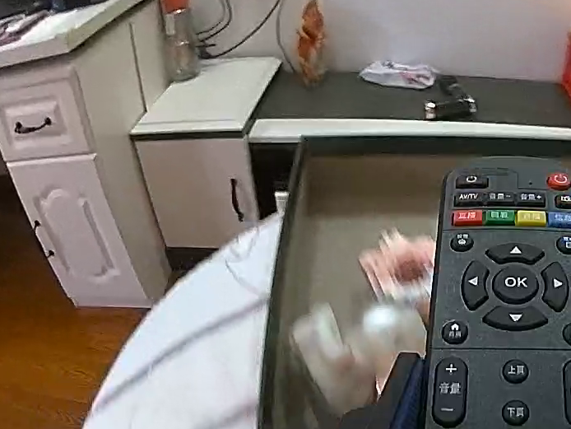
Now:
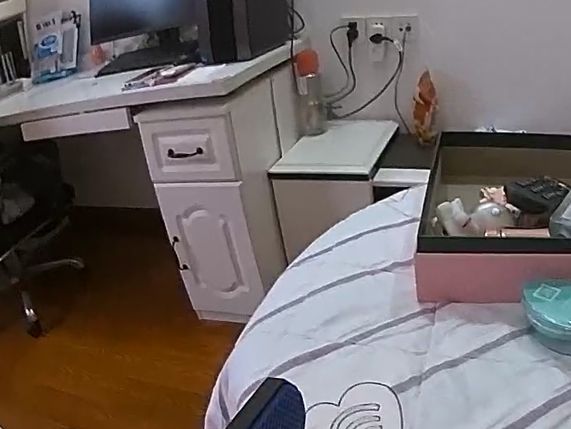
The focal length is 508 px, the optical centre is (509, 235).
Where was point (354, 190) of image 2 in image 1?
[226, 149]
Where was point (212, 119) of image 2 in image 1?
[57, 83]
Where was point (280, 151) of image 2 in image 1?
[145, 105]
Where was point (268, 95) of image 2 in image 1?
[128, 42]
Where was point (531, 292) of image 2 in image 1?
out of view
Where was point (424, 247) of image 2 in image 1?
out of view
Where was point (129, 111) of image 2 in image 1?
out of view
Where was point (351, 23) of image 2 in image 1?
out of view
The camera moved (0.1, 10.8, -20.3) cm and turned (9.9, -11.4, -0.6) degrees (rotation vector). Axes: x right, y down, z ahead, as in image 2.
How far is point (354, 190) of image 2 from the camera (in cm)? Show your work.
Match in image 1: (226, 149)
Lens distortion: too large to triangulate
Depth by eye ≈ 131.7 cm
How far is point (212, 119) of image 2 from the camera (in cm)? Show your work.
Match in image 1: (57, 83)
Lens distortion: too large to triangulate
Depth by eye ≈ 104.0 cm
